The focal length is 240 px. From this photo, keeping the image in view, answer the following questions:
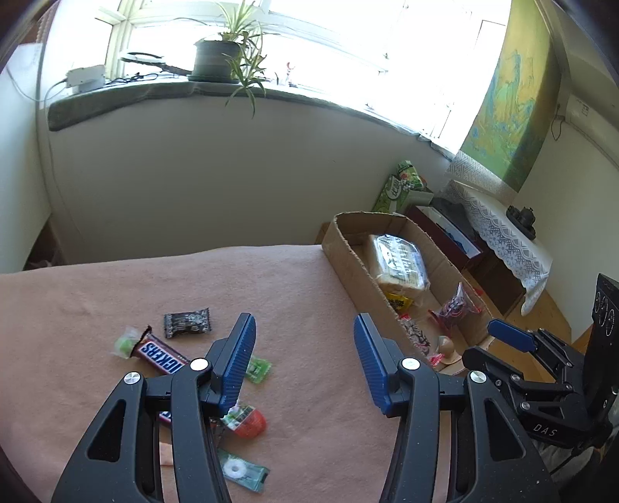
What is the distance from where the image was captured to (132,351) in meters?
0.16

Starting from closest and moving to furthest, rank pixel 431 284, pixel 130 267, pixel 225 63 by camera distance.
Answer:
1. pixel 130 267
2. pixel 431 284
3. pixel 225 63

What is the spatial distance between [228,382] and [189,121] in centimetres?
58.8

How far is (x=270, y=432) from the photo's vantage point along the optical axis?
0.16m

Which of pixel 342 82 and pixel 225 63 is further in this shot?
pixel 342 82

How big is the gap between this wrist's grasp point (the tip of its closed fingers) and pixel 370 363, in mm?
51

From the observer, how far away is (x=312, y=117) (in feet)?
1.92

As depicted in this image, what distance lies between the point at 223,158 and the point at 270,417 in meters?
0.59

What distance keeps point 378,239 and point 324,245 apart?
0.274 feet

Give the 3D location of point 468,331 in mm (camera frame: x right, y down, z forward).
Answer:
(249, 113, 288)

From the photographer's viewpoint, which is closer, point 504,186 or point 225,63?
point 225,63

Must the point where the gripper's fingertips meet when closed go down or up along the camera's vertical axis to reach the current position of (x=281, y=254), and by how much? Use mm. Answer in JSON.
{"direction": "up", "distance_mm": 39}

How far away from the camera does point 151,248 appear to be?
2.096 feet

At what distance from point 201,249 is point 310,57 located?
1202mm

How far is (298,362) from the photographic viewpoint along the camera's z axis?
22.5 cm

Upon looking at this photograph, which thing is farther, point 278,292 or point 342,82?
point 342,82

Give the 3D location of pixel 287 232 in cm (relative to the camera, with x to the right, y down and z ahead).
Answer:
(-6.3, -8.9, 84.6)

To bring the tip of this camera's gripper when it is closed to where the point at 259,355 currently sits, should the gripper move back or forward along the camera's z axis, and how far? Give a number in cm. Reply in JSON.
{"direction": "forward", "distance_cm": 8.9}

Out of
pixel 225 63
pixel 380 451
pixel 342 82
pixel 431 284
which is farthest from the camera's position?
pixel 342 82

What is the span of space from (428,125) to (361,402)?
216.4cm

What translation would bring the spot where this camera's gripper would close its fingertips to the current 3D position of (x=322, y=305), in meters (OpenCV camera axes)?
(0.021, 0.024, 0.156)

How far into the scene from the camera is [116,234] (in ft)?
1.79

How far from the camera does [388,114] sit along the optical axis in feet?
4.76

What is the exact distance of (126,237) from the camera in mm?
570

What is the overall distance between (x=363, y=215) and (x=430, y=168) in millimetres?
790

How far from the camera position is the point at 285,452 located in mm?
153

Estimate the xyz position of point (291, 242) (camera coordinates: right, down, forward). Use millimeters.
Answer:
(-49, -56, 893)
